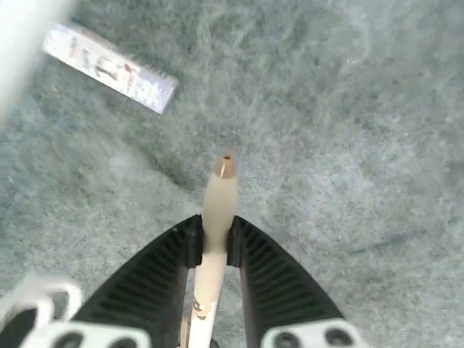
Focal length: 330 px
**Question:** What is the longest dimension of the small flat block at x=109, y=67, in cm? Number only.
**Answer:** 6.5

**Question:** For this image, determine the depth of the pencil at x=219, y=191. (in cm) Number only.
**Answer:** 11.7

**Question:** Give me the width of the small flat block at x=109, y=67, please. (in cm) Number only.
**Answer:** 1.7

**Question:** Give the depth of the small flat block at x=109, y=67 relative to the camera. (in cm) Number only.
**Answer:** 15.6

